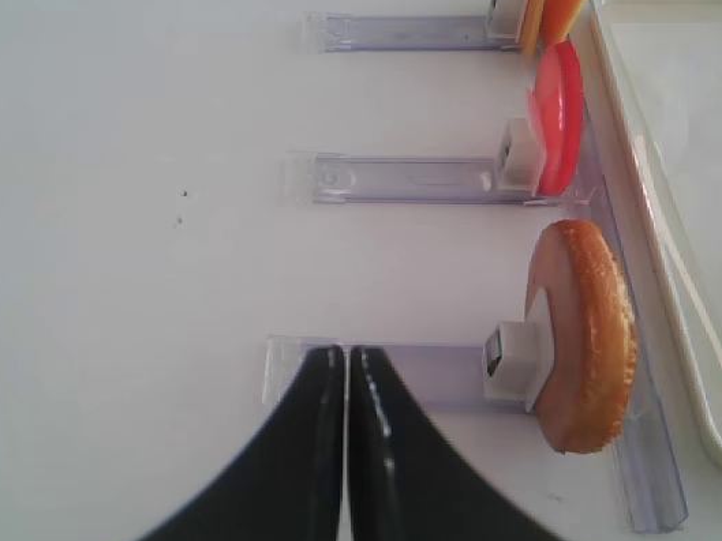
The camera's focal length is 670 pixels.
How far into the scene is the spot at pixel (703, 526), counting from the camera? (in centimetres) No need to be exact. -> Approx. 27 centimetres
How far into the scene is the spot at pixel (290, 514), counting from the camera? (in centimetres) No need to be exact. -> Approx. 7 centimetres
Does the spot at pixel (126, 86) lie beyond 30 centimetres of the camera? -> Yes
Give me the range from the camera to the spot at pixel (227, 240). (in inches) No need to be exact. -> Approx. 14 inches
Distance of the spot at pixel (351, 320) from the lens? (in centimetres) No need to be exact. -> Approx. 33 centimetres
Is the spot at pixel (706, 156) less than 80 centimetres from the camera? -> Yes
